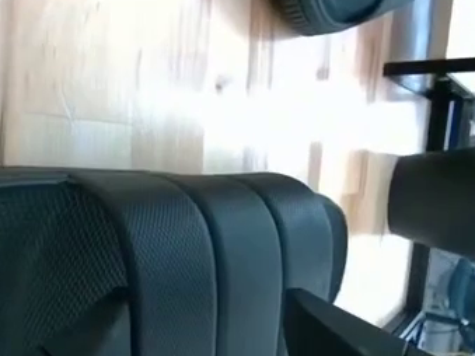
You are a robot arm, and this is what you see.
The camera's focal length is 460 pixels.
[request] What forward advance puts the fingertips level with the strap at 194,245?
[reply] 0.018 m
